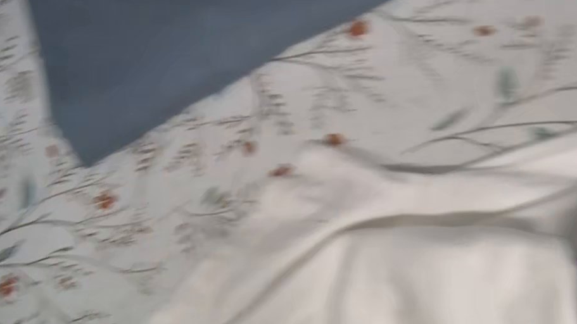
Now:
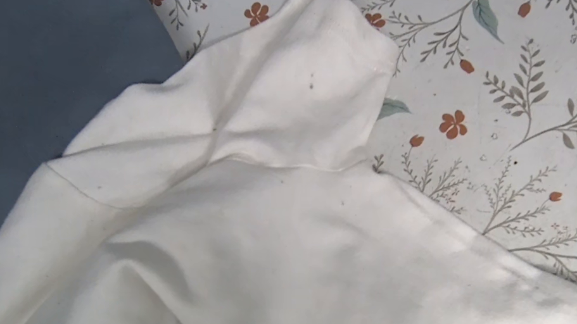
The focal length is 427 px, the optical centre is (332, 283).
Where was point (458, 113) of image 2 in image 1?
out of view
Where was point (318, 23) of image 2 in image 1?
out of view
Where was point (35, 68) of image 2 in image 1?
out of view
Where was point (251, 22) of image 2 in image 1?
out of view
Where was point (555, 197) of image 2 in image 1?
out of view
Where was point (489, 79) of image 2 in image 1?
out of view
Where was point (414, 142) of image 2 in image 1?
out of view
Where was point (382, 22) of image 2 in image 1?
out of view
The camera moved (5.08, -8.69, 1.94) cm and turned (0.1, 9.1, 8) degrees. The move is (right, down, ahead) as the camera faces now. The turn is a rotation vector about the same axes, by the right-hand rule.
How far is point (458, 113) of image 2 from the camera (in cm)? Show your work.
Match in image 1: out of view, so can't triangulate
Estimated depth ≈ 25.3 cm
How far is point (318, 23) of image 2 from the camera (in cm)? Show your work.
Match in image 1: out of view, so can't triangulate
Estimated depth ≈ 26.5 cm
